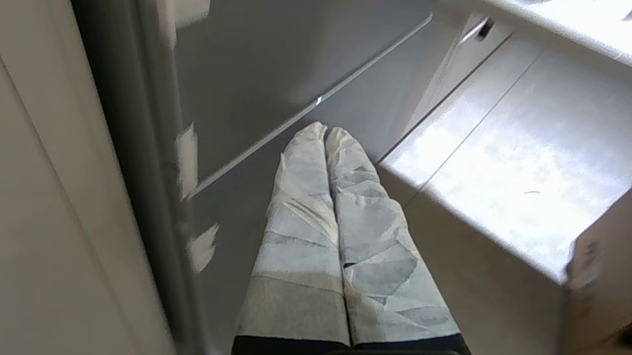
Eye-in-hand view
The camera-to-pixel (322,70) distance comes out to 0.587m.
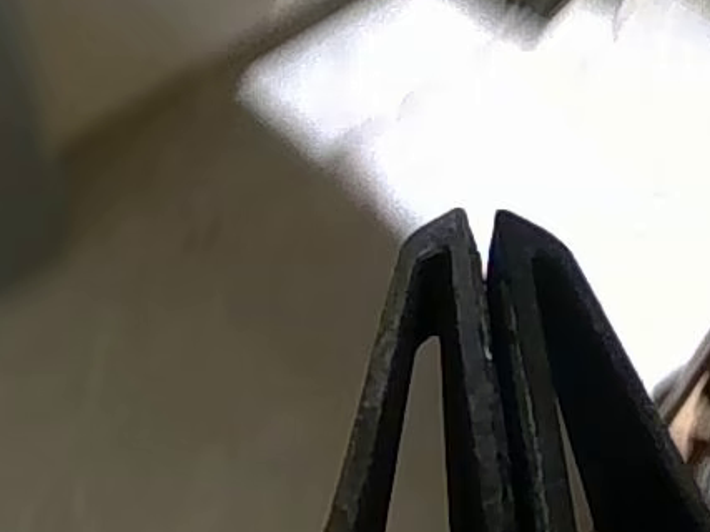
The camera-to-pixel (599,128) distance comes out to 1.498m.
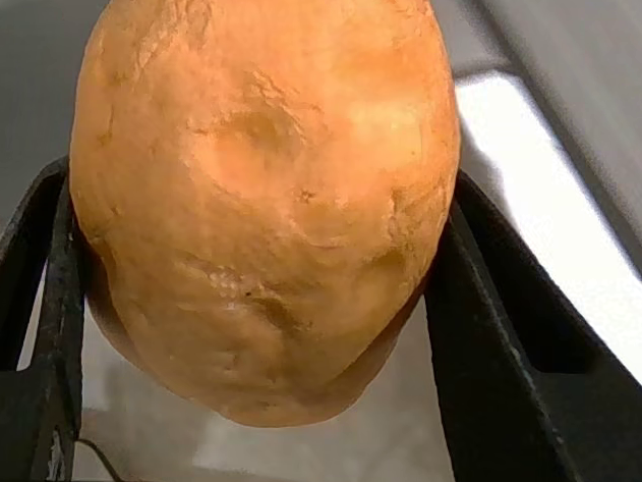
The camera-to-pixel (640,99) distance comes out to 0.377m.
